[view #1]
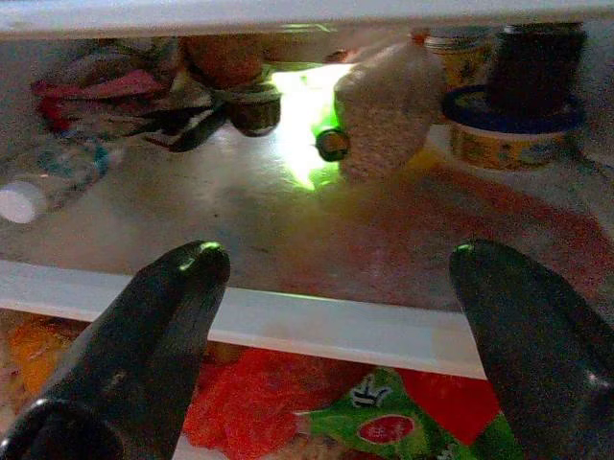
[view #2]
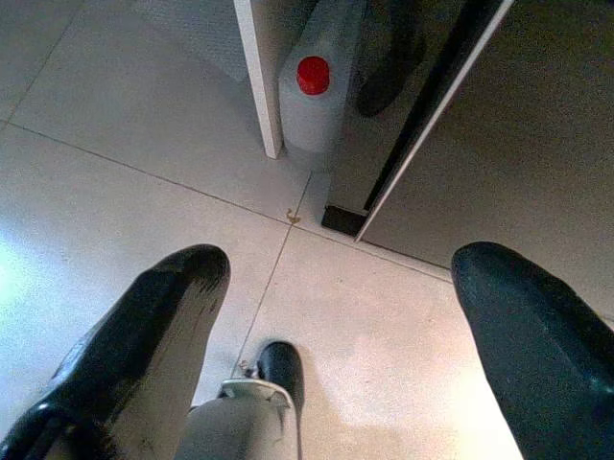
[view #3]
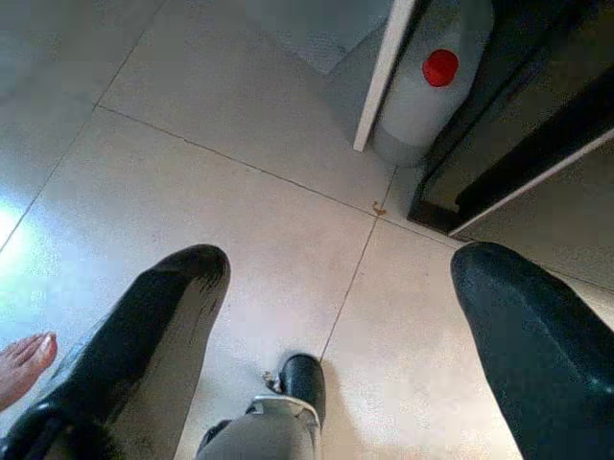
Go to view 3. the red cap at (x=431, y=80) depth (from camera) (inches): 19.8
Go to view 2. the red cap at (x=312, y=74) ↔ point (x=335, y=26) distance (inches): 2.6
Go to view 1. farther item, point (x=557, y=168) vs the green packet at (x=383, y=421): point (x=557, y=168)
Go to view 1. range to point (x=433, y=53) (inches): 13.8
